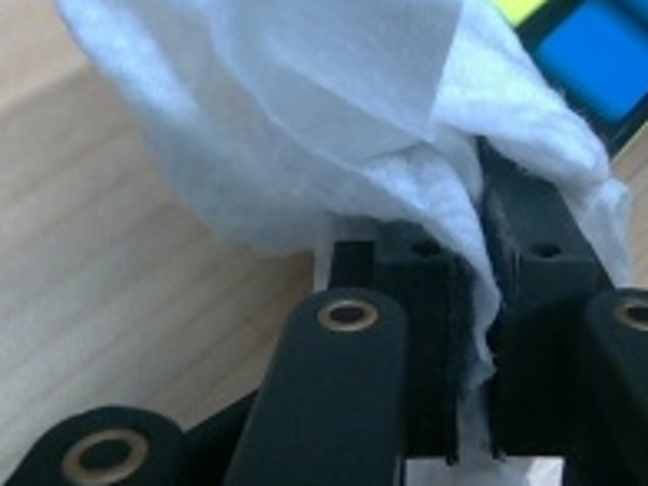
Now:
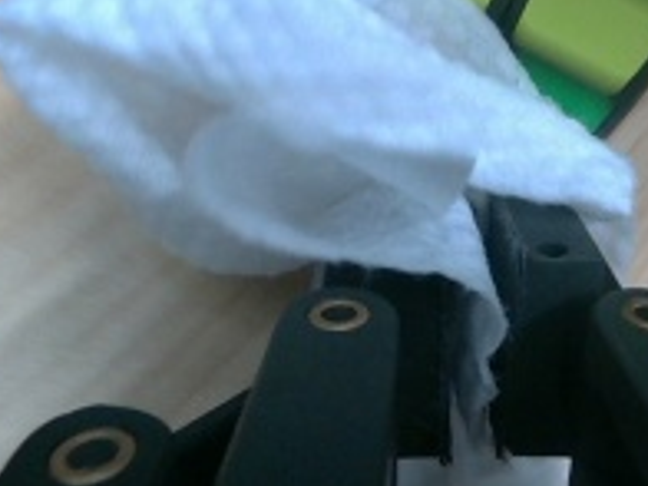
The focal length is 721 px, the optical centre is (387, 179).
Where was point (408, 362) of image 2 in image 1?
on the gripper
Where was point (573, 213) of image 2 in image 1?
on the gripper
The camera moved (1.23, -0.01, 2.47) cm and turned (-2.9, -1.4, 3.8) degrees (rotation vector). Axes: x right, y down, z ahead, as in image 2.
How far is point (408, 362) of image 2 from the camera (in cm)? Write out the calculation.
In image 1: it moves with the camera, so can't triangulate
Estimated depth ≈ 7.8 cm
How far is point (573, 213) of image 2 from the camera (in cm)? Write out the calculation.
In image 1: it moves with the camera, so can't triangulate
Estimated depth ≈ 8.5 cm
